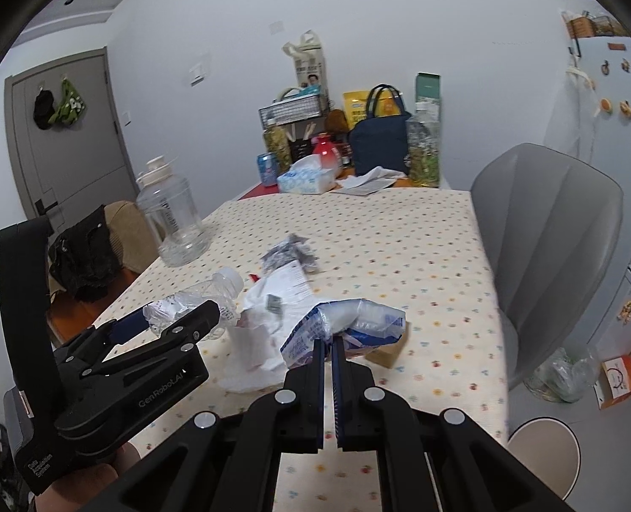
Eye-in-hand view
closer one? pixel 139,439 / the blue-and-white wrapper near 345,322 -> the blue-and-white wrapper near 345,322
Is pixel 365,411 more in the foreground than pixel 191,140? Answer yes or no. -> yes
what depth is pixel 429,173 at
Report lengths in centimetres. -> 61.2cm
